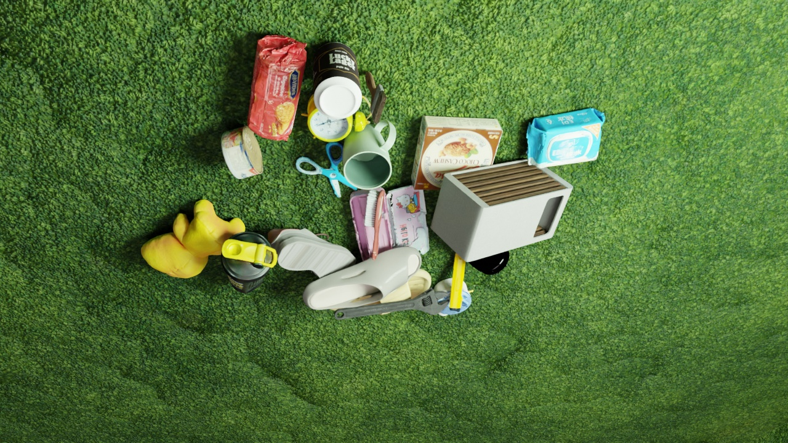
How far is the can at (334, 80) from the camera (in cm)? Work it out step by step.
Edges: (337, 42), (337, 120)
Physical span across the view ~ 12.1 cm
Span in pixels = 120 - 42 = 78 px
Focal length ~ 560 px
Distance = focal length * physical span / span in pixels = 560 * 12.1 / 78 = 86.9 cm
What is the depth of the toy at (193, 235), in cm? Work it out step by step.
Edges: (148, 264), (213, 205)
Physical span across the view ~ 17.4 cm
Span in pixels = sqrt((213 - 148)**2 + (264 - 205)**2) = 88 px
Distance = focal length * physical span / span in pixels = 560 * 17.4 / 88 = 110.7 cm
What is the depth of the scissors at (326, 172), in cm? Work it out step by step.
Edges: (331, 142), (354, 189)
Physical span across the view ~ 10.1 cm
Span in pixels = sqrt((354 - 331)**2 + (189 - 142)**2) = 52 px
Distance = focal length * physical span / span in pixels = 560 * 10.1 / 52 = 108.8 cm
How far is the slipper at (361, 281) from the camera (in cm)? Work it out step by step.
Edges: (308, 306), (421, 258)
Physical span across the view ~ 26.0 cm
Span in pixels = sqrt((421 - 308)**2 + (306 - 258)**2) = 123 px
Distance = focal length * physical span / span in pixels = 560 * 26.0 / 123 = 118.4 cm
